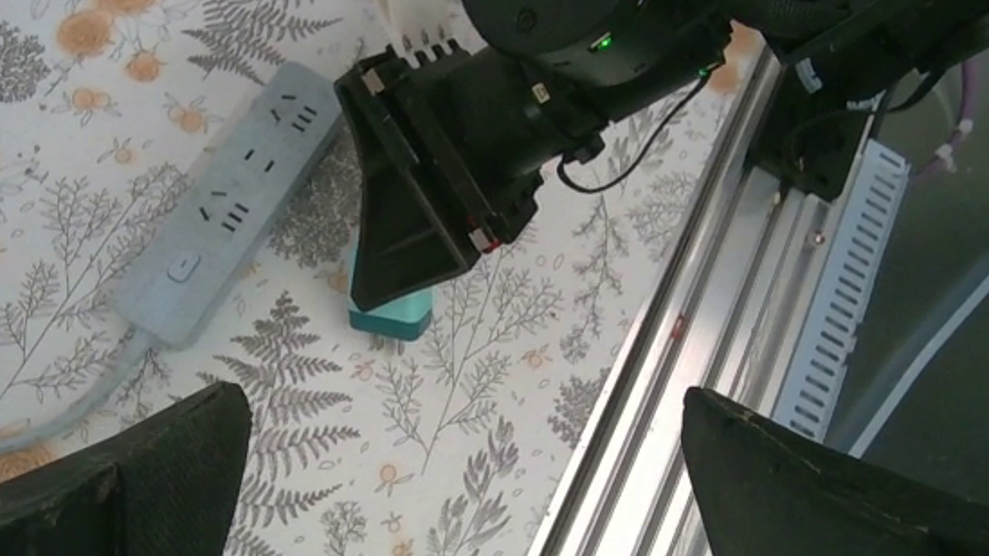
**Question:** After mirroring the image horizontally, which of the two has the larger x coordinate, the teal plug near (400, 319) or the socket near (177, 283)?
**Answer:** the socket

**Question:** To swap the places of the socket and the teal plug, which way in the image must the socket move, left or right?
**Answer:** right

